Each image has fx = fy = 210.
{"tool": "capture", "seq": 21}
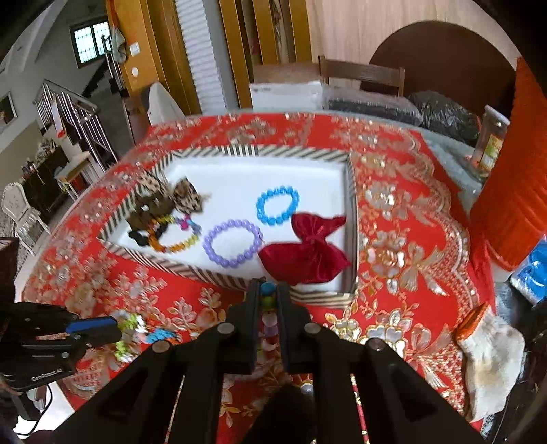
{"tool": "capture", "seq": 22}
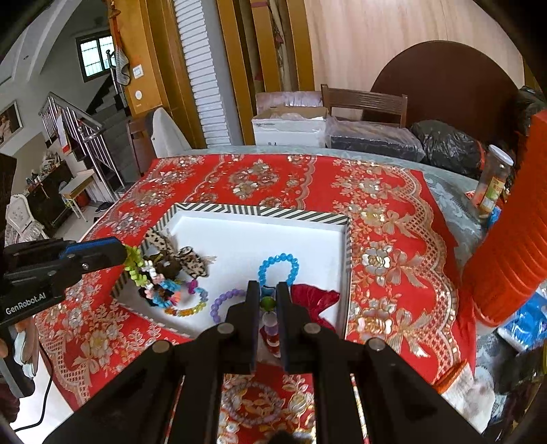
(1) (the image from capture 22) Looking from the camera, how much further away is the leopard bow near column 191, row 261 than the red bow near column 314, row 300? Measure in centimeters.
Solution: 6.4
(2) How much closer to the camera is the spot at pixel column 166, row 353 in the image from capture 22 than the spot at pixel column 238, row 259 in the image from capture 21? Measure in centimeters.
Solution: 16.4
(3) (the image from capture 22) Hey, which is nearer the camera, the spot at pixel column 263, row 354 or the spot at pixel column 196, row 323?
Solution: spot at pixel column 263, row 354
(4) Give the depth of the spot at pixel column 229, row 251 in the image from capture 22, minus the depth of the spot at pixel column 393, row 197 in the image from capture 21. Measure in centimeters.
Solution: 6.9
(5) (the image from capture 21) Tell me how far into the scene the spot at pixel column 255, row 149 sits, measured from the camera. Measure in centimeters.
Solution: 32.2
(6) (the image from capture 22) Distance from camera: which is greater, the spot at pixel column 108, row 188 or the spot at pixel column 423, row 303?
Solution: spot at pixel column 108, row 188
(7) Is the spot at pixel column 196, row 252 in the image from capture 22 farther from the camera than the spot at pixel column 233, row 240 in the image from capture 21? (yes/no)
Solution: Yes
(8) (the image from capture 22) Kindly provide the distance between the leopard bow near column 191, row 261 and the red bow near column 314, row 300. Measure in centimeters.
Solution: 18.6
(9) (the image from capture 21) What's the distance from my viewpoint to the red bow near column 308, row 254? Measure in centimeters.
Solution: 19.1
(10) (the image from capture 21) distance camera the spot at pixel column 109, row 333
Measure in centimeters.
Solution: 14.0
